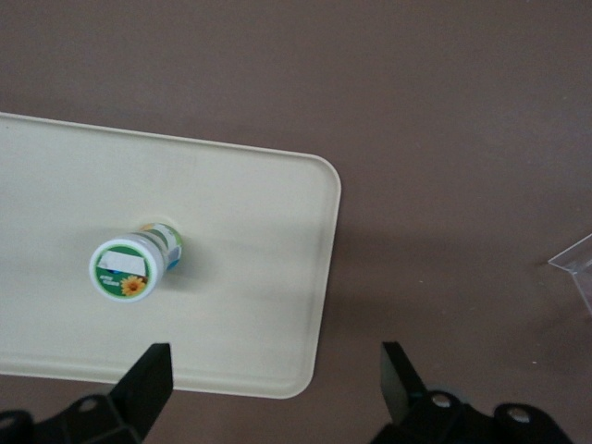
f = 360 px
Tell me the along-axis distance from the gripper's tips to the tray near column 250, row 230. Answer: 22.0 cm
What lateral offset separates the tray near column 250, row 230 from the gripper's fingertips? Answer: 4.3 cm to the left
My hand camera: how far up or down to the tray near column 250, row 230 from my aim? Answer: 1.7 cm up
